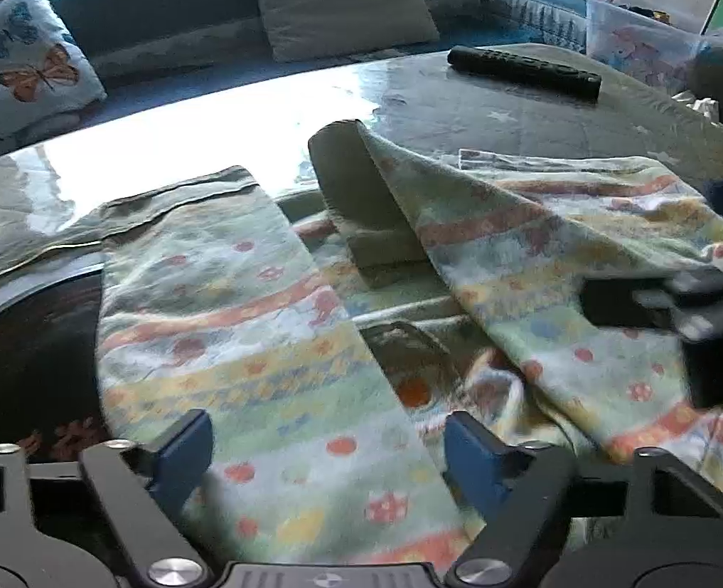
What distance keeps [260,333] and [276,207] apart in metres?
0.097

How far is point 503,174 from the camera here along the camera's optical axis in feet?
1.084

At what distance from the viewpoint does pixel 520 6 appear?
66.26 inches

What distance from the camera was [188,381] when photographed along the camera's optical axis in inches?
7.33

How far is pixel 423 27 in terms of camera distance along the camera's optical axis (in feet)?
5.488

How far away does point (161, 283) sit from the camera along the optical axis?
236 millimetres

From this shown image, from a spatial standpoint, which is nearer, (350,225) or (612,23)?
(350,225)

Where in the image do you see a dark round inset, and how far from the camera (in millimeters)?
(7, 362), 217 millimeters

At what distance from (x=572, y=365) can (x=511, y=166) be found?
7.27 inches

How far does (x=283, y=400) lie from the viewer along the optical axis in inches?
7.03

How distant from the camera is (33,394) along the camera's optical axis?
20.4cm

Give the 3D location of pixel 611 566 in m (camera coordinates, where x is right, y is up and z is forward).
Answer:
(0.034, -0.036, 0.058)

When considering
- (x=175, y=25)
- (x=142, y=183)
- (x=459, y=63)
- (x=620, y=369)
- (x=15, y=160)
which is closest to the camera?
(x=620, y=369)

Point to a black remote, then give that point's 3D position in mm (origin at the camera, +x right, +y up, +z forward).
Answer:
(526, 74), at (170, 222, 487)

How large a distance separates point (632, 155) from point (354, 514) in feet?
1.180

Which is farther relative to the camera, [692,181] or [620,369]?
[692,181]

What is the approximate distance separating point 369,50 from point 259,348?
5.419ft

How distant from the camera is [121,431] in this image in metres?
0.166

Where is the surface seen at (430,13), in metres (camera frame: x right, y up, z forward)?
(0.270, 1.047, 1.772)
